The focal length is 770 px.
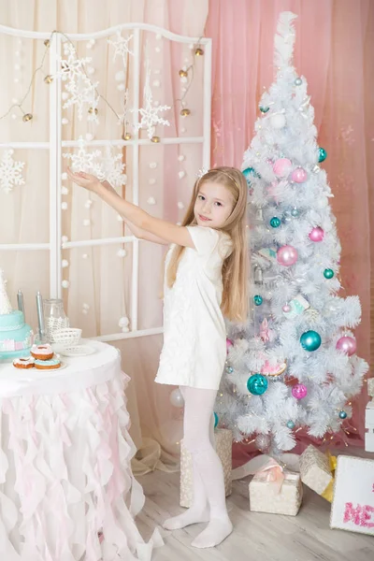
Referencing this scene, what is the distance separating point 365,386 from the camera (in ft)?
13.0

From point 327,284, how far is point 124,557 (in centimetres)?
132

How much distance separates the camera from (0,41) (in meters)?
2.89

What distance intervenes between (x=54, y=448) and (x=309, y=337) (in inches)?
44.9

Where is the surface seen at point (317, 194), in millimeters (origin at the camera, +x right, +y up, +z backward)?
(519, 340, -3068)

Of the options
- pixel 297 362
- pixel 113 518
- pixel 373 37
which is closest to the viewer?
pixel 113 518

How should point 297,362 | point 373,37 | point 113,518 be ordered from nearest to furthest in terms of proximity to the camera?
1. point 113,518
2. point 297,362
3. point 373,37

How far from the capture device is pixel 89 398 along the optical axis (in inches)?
97.0

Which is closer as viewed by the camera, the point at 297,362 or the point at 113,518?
the point at 113,518

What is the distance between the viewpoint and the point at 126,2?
125 inches

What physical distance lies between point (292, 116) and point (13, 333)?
1391 millimetres

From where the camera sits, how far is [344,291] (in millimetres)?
3969

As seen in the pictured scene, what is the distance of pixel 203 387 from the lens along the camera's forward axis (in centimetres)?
271

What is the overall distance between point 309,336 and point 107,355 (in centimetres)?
85

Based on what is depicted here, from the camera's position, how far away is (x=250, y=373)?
10.2 feet

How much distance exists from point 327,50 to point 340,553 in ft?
7.66

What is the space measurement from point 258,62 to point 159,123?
2.05ft

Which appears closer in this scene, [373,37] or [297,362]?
[297,362]

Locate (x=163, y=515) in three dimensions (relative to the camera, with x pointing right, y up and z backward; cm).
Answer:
(-9, -91, -300)

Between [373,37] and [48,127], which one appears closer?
[48,127]

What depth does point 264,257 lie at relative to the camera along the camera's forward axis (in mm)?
3121

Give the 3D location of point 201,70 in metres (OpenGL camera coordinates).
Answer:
(0.06, 0.94, -3.45)

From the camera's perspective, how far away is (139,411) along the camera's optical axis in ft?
11.6
